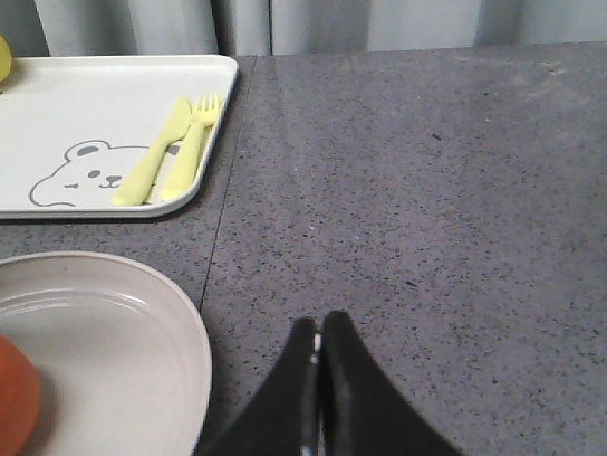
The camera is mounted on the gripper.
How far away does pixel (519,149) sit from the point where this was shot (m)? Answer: 0.440 m
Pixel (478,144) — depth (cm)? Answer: 44.7 cm
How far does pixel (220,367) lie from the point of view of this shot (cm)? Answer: 29.3 cm
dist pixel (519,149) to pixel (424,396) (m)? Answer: 0.251 m
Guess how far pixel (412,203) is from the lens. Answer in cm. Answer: 39.0 cm
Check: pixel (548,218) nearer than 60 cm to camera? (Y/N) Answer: Y
